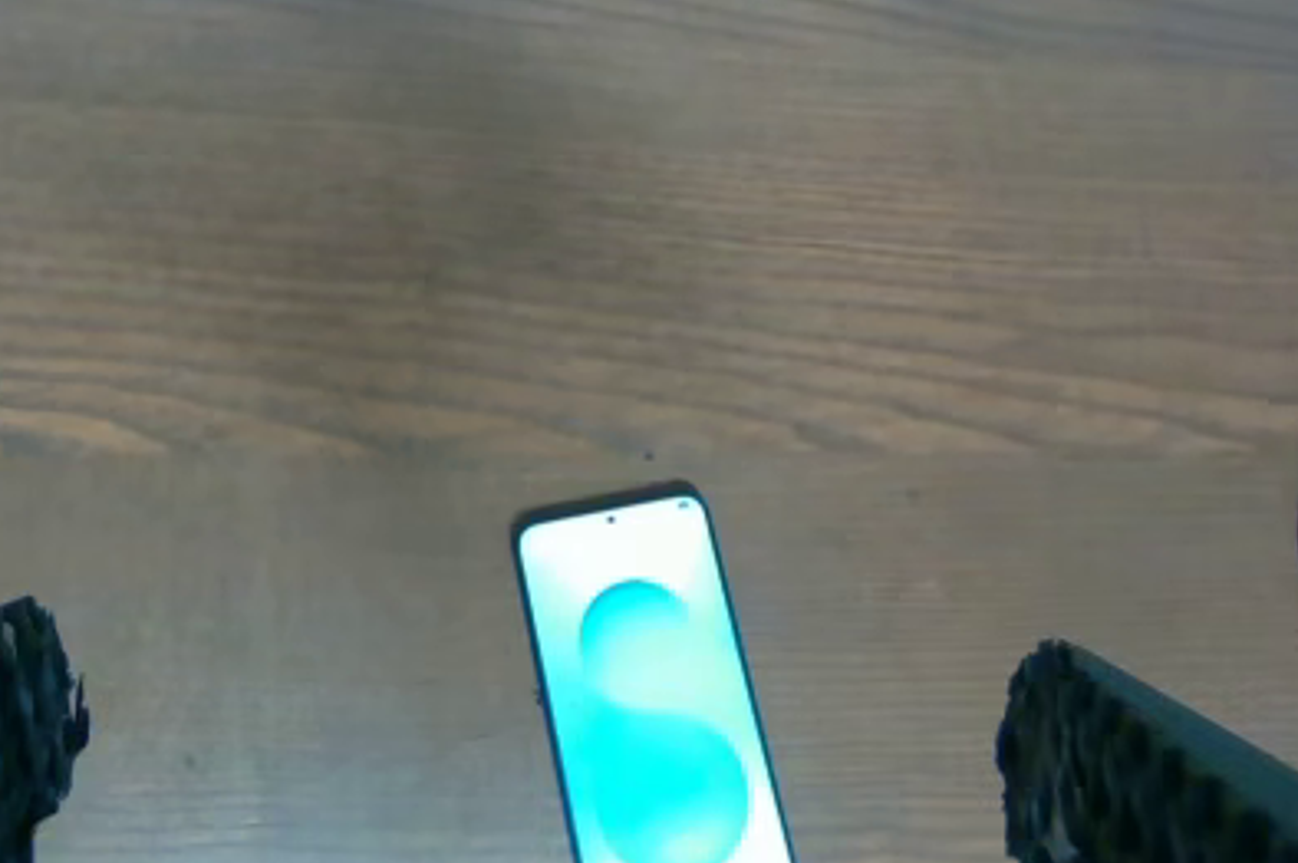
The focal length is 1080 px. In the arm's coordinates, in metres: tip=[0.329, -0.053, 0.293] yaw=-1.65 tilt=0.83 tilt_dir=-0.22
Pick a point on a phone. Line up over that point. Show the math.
Phone: pixel (637, 643)
Where the gripper would land: (397, 727)
Error right in the image ≈ 0.084 m
Error up in the image ≈ 0.029 m
Image right, in the arm's axes = (cos(yaw), sin(yaw)) = (cos(-1.65), sin(-1.65)) = (-0.079, -0.997)
Image up, in the arm's axes = (-sin(yaw), cos(yaw)) = (0.997, -0.079)
Move = error right · image right + error up · image up = 0.084 · (-0.079, -0.997) + 0.029 · (0.997, -0.079) = (0.022, -0.086) m
Goal = tip + move = (0.329, -0.053) + (0.022, -0.086) = (0.351, -0.139) m
Length of the move = √(0.022² + (-0.086)²) = 0.089 m
Lined up before the move (within 0.02 m)? 0.089 ≥ 0.02, so no
